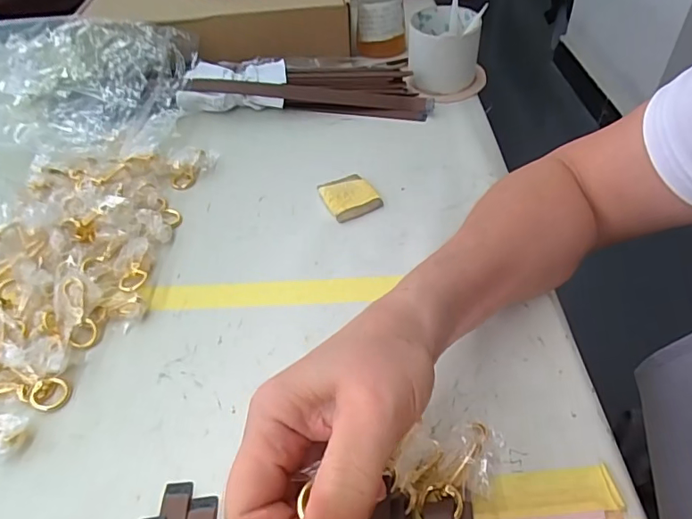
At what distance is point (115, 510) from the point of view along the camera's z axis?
282mm

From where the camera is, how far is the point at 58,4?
0.845 metres

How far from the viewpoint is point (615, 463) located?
0.274 meters

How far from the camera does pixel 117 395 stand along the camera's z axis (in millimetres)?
334

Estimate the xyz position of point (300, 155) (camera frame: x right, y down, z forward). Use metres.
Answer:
(-0.046, -0.107, 0.510)

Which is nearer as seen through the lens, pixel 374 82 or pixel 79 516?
pixel 79 516

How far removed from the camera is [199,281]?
404mm

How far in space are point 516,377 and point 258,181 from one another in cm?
30.2

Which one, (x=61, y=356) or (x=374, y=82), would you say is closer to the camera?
(x=61, y=356)

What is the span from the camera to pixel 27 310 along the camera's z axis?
37.1cm

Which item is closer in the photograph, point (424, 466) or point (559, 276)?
point (424, 466)

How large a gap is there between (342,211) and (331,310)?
0.107 meters

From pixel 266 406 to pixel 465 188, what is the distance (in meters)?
0.321

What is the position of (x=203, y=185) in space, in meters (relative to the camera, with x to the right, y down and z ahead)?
(-0.140, -0.073, 0.494)

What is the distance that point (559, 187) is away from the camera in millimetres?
347

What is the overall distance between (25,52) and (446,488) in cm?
61.0

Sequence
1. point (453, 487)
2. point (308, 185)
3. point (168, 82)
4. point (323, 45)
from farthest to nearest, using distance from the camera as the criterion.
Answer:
point (323, 45) → point (168, 82) → point (308, 185) → point (453, 487)

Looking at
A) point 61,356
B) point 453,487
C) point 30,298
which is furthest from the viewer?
point 30,298

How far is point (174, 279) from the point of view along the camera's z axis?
15.94 inches

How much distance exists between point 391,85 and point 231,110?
18.7 cm

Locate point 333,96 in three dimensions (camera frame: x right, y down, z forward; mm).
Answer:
(-14, -184, 563)

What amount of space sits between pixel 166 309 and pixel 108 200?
0.354ft

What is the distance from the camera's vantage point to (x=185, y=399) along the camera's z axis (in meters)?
0.330
